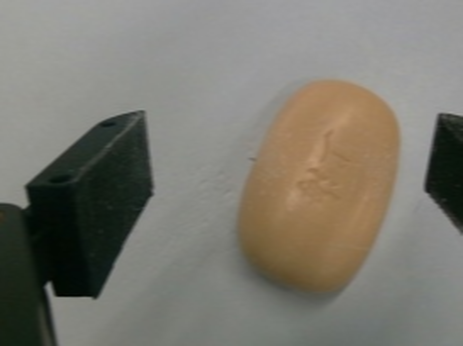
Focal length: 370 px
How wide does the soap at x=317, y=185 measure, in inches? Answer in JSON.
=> {"result_in": 2.2}
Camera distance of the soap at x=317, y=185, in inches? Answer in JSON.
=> {"result_in": 5.6}
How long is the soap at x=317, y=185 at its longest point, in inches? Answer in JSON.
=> {"result_in": 3.5}
